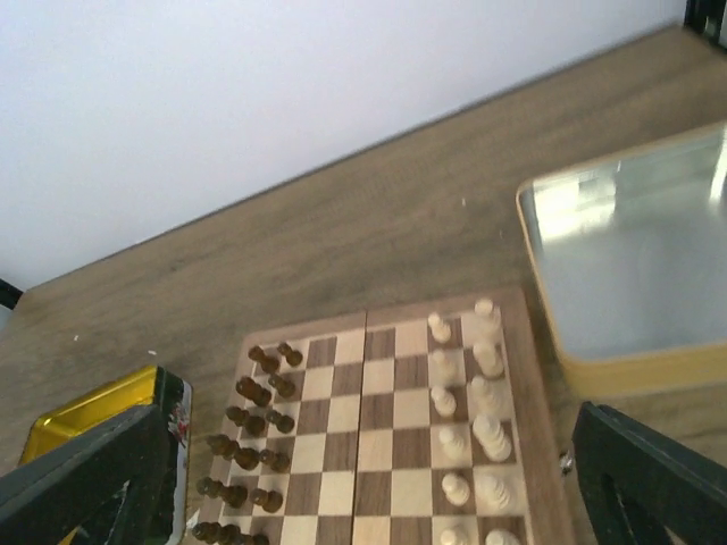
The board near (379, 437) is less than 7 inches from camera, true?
no

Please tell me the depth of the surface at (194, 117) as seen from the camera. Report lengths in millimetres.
Looks like 617 millimetres.

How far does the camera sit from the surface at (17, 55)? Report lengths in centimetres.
It's 54.0 centimetres away.

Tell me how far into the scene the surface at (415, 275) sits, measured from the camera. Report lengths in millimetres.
463 millimetres from the camera.

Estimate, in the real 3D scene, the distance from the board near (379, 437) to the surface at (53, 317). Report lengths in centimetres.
Roughly 64.2 centimetres in a straight line.

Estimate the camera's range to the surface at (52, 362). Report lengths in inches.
That's 25.2 inches.

